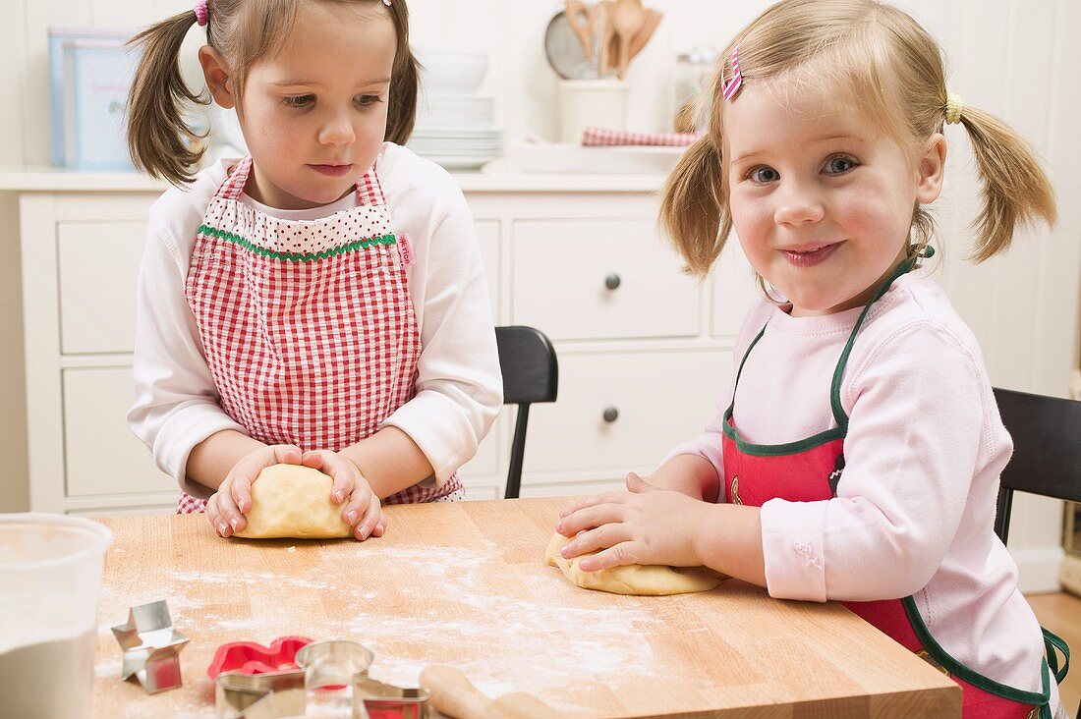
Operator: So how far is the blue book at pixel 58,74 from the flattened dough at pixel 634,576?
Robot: 6 ft.
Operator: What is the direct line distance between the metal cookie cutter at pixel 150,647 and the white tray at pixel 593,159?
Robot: 6 ft.
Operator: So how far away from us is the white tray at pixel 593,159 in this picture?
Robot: 10 ft.
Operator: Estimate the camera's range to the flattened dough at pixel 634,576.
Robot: 5 ft.
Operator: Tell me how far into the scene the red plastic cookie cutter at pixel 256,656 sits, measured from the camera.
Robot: 4 ft.
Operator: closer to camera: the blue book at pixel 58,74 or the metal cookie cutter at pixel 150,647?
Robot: The metal cookie cutter.
